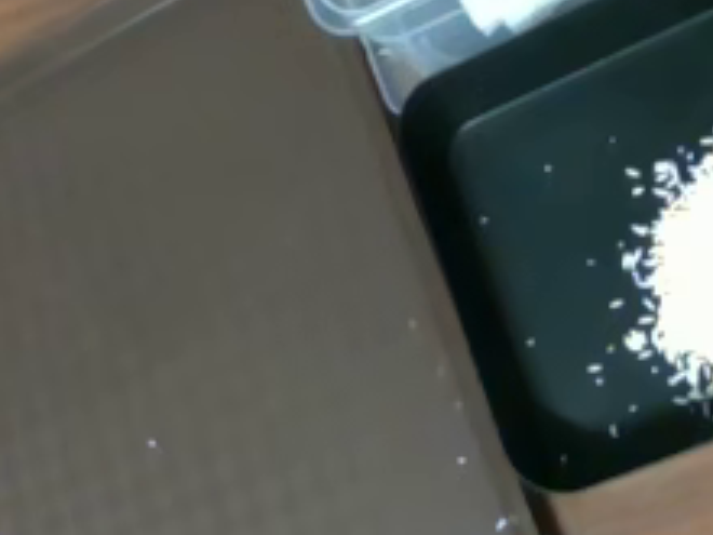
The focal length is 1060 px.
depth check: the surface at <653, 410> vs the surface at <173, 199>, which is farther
The surface at <173, 199>
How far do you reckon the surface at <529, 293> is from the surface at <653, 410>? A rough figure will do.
Roughly 7 centimetres
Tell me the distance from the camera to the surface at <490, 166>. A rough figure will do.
Roughly 48 centimetres
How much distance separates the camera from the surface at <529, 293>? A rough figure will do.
Roughly 46 centimetres
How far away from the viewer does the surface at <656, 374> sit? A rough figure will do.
Roughly 43 centimetres
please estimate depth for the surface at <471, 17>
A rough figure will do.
Roughly 46 centimetres
